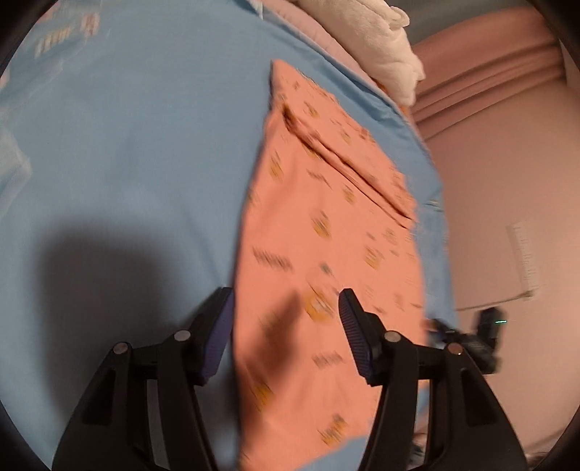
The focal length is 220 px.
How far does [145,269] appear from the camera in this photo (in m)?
0.10

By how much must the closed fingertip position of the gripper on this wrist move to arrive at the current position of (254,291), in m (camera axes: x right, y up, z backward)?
(-0.022, 0.002, 0.000)

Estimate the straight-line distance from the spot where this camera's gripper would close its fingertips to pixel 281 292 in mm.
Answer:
15

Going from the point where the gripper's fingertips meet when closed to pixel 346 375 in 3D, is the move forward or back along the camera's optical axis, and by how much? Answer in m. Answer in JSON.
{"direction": "forward", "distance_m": 0.025}

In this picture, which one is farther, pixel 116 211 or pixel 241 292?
pixel 241 292

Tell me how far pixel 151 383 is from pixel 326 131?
0.29m

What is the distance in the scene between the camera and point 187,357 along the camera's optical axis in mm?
67

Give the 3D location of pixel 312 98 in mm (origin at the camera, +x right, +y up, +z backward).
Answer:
(29, 194, -267)

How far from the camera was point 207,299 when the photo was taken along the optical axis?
0.374 ft

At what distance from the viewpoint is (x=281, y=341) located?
0.425 ft

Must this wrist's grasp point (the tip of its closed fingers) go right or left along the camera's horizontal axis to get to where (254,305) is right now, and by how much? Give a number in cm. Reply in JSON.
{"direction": "left", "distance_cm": 2.2}

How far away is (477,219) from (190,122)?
1.39 meters

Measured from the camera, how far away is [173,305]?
0.10m

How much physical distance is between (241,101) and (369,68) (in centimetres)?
48.2

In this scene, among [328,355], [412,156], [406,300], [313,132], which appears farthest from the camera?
[412,156]

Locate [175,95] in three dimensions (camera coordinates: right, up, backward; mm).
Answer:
(-93, 114, -134)

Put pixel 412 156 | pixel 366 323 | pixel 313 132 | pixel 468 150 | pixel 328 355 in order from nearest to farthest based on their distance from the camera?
pixel 366 323 < pixel 328 355 < pixel 313 132 < pixel 412 156 < pixel 468 150

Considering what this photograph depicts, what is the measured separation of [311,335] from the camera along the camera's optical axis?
15.0 centimetres

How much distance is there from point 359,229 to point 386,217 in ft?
0.38

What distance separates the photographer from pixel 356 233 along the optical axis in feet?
0.79

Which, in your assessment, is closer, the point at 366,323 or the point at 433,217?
the point at 366,323

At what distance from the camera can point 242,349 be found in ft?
0.36

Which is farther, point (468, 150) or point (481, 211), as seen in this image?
point (468, 150)

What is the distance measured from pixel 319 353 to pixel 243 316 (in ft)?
0.23

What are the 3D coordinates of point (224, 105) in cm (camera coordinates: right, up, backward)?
(-6.0, 11.9, -16.9)

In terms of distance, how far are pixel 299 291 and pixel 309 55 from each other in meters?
0.44

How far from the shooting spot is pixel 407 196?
41.0 centimetres
